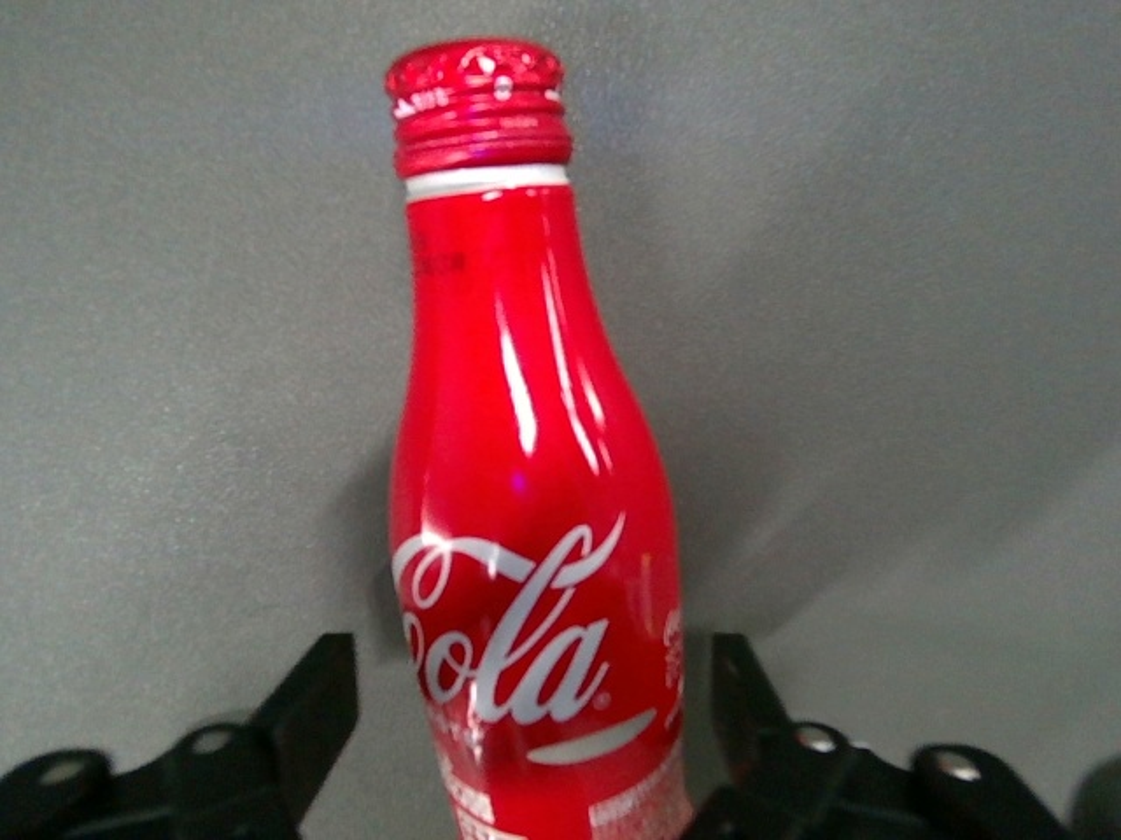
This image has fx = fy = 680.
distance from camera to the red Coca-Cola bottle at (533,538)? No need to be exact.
10 cm.
